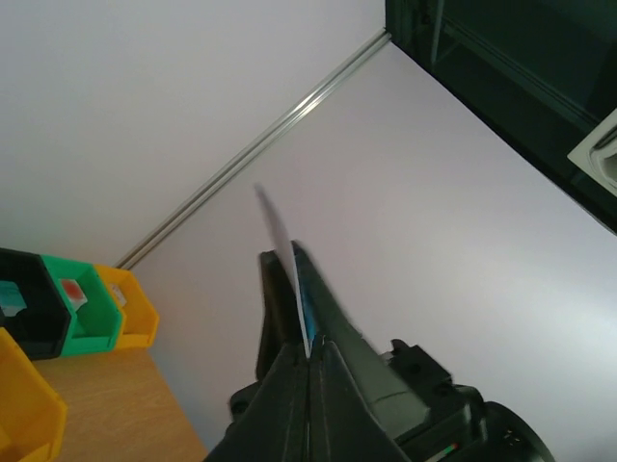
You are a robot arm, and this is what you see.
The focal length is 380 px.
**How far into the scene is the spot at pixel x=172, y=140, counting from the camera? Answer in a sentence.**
In camera coordinates, the spot at pixel x=172, y=140 has a depth of 76.3 cm.

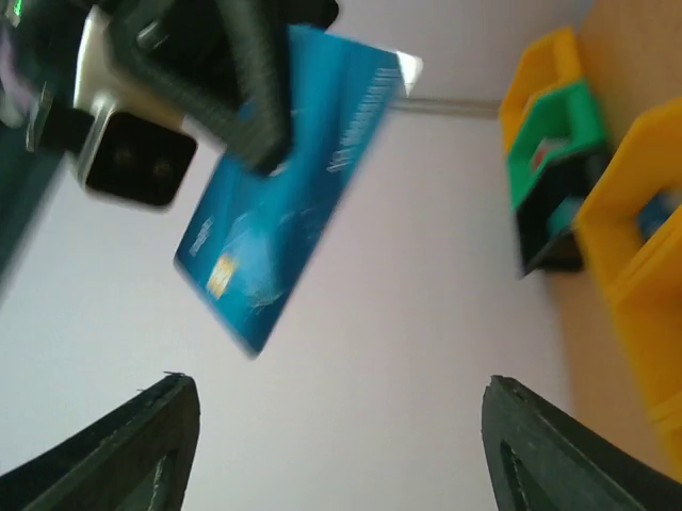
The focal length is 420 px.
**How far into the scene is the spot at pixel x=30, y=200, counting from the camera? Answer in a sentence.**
In camera coordinates, the spot at pixel x=30, y=200 has a depth of 80.1 cm.

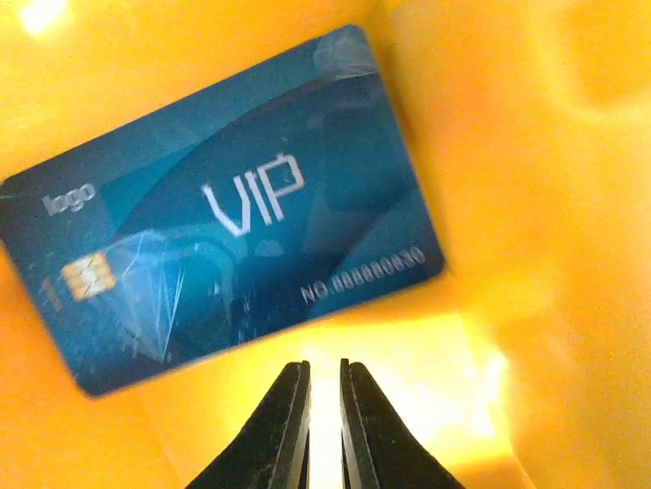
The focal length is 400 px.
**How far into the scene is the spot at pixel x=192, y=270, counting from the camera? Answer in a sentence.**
In camera coordinates, the spot at pixel x=192, y=270 has a depth of 8.9 cm.

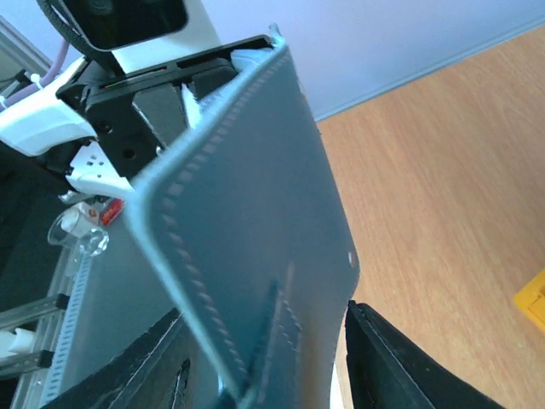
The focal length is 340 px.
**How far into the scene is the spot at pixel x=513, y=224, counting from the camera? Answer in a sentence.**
In camera coordinates, the spot at pixel x=513, y=224 has a depth of 40.9 cm.

